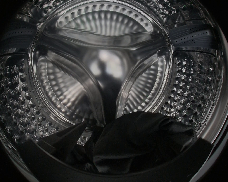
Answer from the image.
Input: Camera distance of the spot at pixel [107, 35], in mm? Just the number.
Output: 97
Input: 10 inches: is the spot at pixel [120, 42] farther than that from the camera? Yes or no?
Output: No.
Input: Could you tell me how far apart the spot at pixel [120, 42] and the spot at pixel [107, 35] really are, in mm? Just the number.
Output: 31
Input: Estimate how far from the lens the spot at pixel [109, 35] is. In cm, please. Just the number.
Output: 9.9
